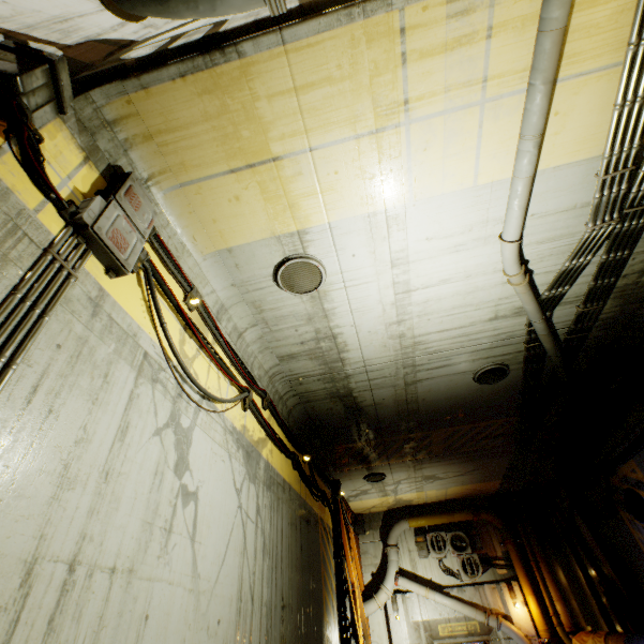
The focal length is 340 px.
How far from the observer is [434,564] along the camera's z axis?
48.3 ft

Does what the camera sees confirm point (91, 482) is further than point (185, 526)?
No

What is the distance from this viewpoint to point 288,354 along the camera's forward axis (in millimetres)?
7126

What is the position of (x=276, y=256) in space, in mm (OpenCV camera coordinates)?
(-697, -1024, 5309)

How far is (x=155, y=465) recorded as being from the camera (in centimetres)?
350

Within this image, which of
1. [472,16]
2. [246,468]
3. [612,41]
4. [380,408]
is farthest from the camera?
[380,408]

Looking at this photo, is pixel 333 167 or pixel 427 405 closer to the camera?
pixel 333 167

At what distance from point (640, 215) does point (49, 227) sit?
7394mm

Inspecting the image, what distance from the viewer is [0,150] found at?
2.52m

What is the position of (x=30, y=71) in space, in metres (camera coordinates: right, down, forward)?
(-2.31, -2.00, 2.68)

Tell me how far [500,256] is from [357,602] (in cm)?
1328

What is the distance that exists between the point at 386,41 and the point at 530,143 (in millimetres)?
2056

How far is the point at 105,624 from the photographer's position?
2611mm

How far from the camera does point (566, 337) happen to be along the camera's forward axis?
7201 millimetres

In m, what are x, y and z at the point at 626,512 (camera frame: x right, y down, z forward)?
(8.26, 5.16, 9.41)

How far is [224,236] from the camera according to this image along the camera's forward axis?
4.98 metres

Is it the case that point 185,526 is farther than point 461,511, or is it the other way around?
point 461,511

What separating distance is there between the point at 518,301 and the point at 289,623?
7.04 metres

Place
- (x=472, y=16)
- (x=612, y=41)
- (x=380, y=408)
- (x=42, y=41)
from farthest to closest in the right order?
(x=380, y=408)
(x=42, y=41)
(x=612, y=41)
(x=472, y=16)

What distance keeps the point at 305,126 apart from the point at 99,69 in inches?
92.0

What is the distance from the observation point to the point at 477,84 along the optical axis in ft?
12.4

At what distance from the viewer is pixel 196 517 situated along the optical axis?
13.1 ft

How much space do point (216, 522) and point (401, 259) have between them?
14.9 feet
